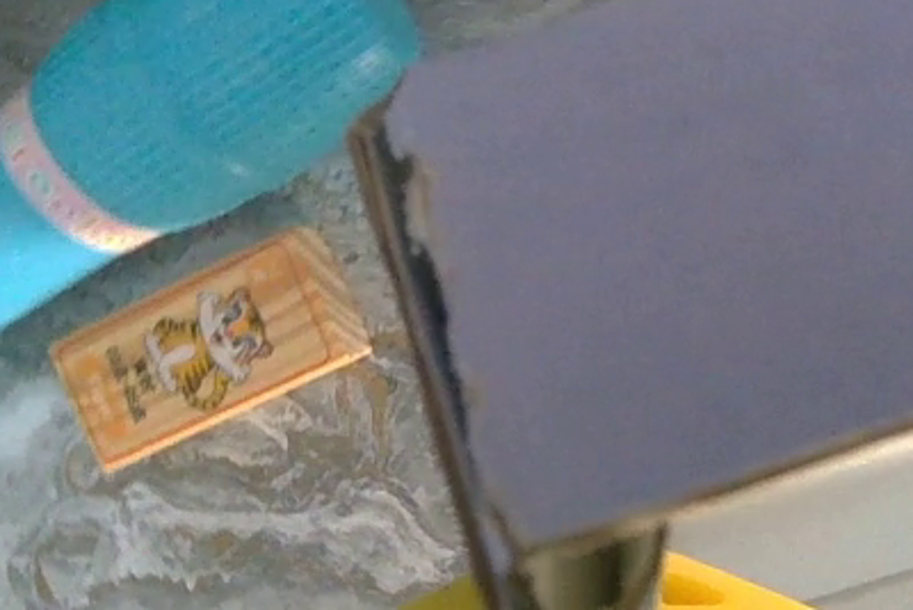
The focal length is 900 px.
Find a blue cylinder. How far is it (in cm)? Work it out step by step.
Location: (222, 69)
Opposite edges: (44, 63), (143, 241)
Size in the image = sqrt((143 - 44)^2 + (241 - 63)^2) = 204 px
True size ≈ 3.5 cm
Depth = focal length * true size / size in the image = 900 * 3.5 / 204 = 15.4 cm
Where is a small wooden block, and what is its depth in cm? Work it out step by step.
Location: (263, 320)
Opposite edges: (77, 410), (346, 284)
Size in the image = sqrt((346 - 77)^2 + (410 - 284)^2) = 297 px
True size ≈ 6.1 cm
Depth = focal length * true size / size in the image = 900 * 6.1 / 297 = 18.5 cm
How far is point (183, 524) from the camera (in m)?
0.20
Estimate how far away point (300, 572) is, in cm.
19.5
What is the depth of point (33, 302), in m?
0.18
